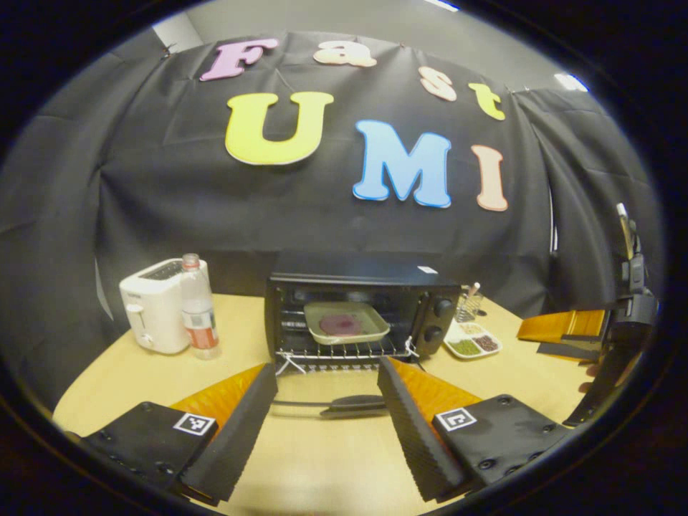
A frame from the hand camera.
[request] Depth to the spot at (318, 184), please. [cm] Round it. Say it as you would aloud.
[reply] sixty-five centimetres
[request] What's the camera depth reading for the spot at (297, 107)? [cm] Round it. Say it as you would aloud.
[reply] fifty-nine centimetres
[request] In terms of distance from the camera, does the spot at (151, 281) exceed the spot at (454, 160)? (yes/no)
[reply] no
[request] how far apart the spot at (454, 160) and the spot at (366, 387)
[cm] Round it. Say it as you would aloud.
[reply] eighty-five centimetres
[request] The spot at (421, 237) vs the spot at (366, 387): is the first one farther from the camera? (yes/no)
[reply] yes
